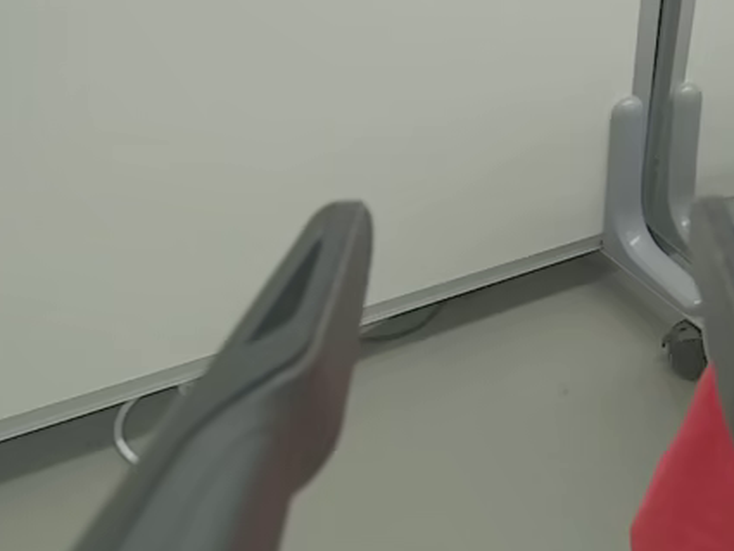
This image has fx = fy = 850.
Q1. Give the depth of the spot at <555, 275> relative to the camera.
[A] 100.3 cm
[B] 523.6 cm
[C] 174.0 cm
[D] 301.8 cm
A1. A

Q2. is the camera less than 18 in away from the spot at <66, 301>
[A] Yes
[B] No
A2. B

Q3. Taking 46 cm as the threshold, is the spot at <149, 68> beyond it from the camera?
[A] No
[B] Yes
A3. B

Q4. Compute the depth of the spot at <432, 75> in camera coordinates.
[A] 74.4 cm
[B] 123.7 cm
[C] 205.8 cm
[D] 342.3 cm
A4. A

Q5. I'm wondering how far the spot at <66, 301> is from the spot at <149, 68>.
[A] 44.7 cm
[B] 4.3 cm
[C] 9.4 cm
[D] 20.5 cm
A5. D

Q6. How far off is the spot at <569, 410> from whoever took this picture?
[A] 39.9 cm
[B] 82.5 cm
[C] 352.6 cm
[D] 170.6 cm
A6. B

